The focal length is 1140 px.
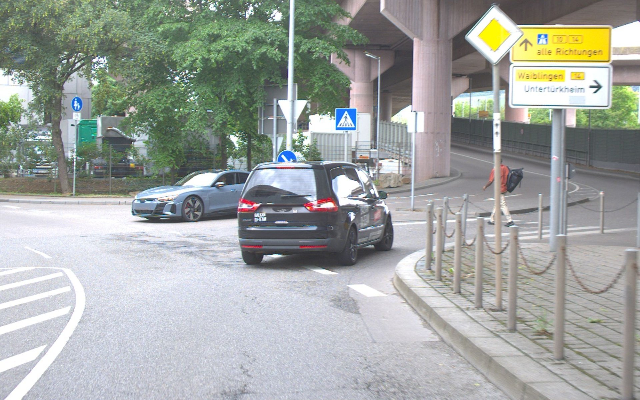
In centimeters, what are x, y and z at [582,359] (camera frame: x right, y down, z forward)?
(199, 122, 856)

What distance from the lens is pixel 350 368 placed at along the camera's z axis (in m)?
9.26

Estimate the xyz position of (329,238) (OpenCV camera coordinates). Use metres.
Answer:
(0.18, 0.66, 17.82)

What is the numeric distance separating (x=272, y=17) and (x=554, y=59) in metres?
30.2

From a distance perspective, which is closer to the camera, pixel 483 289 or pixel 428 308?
pixel 428 308

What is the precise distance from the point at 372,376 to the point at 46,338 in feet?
12.1

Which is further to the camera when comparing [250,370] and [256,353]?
[256,353]

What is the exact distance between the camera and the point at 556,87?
18.3 m

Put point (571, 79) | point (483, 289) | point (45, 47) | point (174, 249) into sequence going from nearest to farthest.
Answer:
point (483, 289), point (571, 79), point (174, 249), point (45, 47)

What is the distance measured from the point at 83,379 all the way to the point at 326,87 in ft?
120

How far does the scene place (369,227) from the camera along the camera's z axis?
62.6 ft

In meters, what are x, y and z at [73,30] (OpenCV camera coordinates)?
(-9.39, -6.32, 43.84)

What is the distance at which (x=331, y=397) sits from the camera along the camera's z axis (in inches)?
318

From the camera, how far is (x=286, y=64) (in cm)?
4775

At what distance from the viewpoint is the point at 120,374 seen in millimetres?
9156

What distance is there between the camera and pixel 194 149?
5257cm

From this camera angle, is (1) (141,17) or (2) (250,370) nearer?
(2) (250,370)

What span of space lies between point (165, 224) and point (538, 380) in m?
23.3

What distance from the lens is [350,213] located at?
18.0 meters

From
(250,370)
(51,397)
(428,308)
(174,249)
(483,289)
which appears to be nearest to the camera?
(51,397)

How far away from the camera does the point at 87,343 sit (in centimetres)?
1068

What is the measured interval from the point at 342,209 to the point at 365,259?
1.25 m

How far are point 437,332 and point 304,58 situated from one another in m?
34.3
